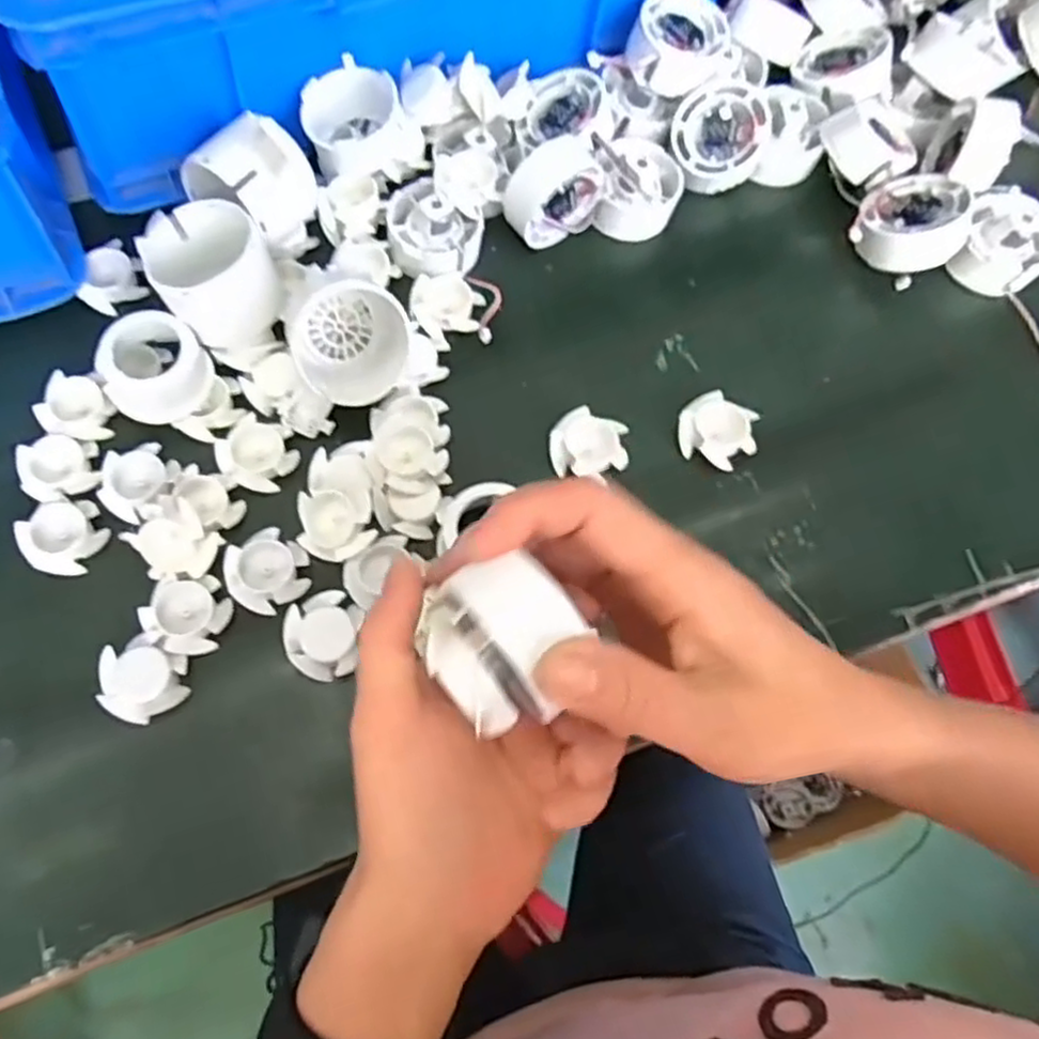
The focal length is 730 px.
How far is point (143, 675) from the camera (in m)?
0.335
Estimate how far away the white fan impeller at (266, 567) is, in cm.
36.5
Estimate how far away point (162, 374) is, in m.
0.365
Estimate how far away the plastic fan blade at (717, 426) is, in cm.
39.8
